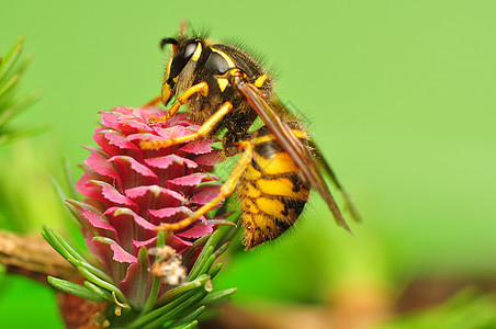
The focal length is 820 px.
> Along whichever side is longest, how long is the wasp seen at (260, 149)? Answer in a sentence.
The longest measurement of the wasp seen at (260, 149) is around 1.6 cm.
